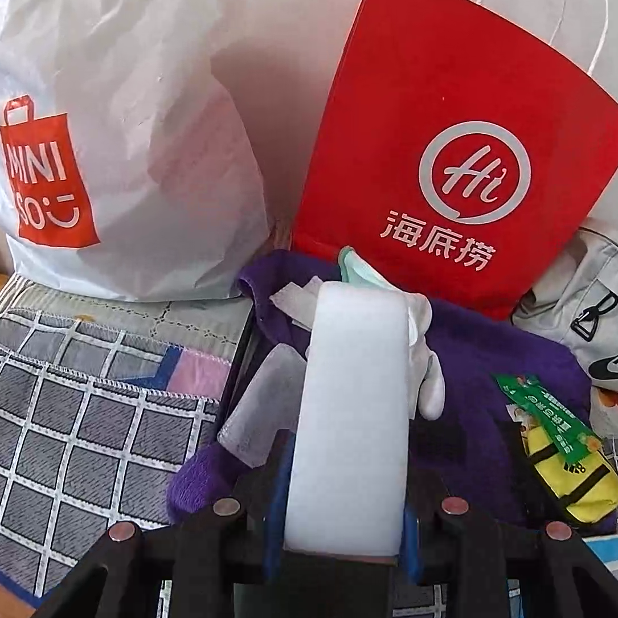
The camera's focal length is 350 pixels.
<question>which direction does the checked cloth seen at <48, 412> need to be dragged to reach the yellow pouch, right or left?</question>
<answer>Right</answer>
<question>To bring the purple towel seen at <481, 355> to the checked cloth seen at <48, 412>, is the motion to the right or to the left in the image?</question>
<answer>Left</answer>
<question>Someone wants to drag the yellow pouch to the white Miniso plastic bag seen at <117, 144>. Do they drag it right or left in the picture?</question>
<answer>Left</answer>
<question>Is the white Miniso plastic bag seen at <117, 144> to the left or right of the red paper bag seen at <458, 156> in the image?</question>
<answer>Left</answer>
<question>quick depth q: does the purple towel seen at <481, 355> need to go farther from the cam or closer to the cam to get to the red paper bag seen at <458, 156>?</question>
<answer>Closer</answer>
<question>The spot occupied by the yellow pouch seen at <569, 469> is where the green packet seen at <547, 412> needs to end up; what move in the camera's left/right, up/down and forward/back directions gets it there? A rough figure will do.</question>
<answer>Right 1 centimetre / down 5 centimetres / back 4 centimetres</answer>
